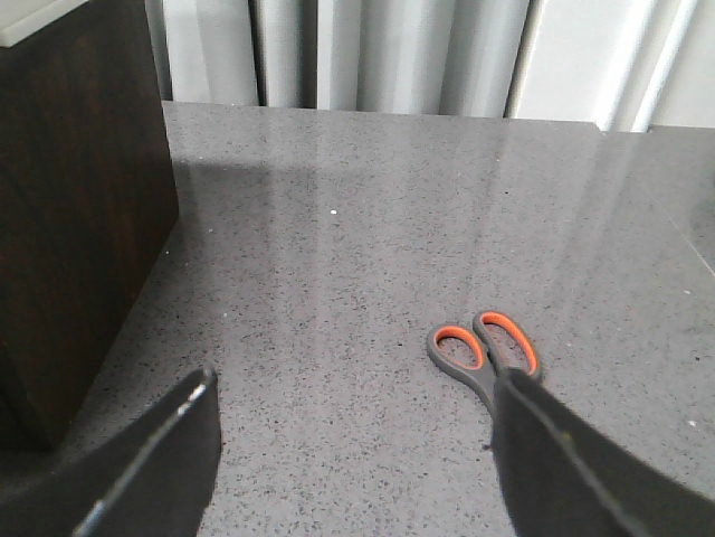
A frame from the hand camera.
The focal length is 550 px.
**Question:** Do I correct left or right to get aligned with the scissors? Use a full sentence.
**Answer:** Compared with the jaws, the scissors is off to the right.

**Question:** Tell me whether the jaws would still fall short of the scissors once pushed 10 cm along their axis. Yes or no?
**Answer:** Yes.

